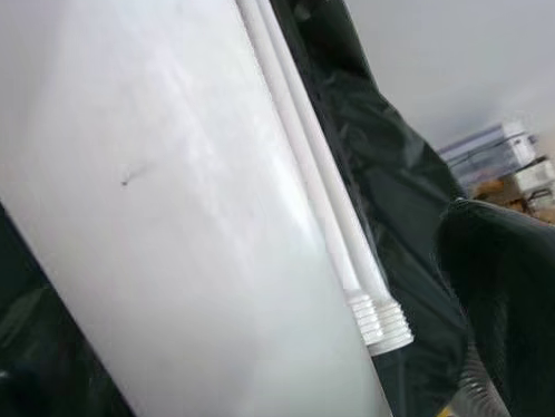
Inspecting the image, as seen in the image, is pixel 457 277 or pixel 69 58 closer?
pixel 69 58

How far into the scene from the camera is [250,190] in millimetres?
60

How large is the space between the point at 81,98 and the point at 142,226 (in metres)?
0.017

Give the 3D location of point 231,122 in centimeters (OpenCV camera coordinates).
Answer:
(-0.6, -1.1, 6.0)

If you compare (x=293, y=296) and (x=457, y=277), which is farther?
(x=457, y=277)

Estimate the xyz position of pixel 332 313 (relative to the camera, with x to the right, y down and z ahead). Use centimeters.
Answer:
(0.8, 1.5, 6.6)

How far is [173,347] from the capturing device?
60 mm

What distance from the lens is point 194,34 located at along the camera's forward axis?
5.9cm

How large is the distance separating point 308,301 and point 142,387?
0.025 m

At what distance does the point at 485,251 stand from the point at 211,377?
0.051 meters

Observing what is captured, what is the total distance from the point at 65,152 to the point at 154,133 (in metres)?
0.011

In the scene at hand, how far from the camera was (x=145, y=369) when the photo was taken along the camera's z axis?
0.060 metres

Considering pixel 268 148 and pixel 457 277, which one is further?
pixel 457 277

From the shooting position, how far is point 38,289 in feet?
0.221

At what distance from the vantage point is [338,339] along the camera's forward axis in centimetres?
6.7

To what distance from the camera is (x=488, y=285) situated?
7.8cm

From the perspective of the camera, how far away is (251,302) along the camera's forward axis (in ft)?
0.199

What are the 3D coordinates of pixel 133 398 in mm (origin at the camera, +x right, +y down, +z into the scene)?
(-19, 26, 61)

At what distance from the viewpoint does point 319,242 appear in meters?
0.064

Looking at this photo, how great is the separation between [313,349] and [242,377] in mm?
11
